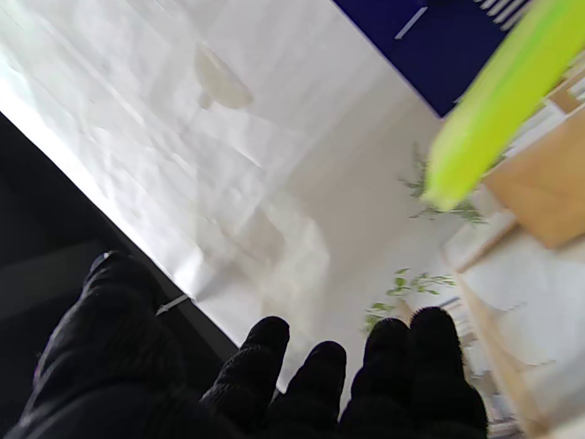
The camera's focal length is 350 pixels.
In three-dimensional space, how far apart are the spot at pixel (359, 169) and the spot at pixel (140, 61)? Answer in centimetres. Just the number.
48.3
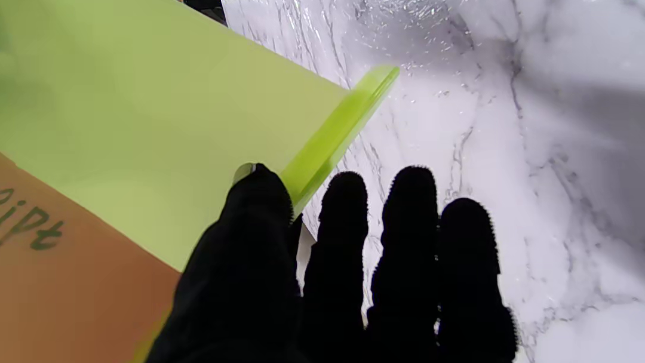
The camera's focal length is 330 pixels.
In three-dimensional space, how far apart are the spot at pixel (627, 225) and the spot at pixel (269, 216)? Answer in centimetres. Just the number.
14.1
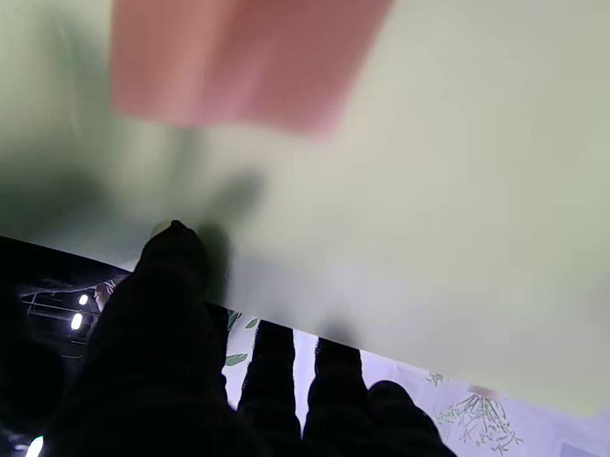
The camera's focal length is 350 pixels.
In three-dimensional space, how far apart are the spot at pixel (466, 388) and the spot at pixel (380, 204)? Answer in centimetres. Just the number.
49.8
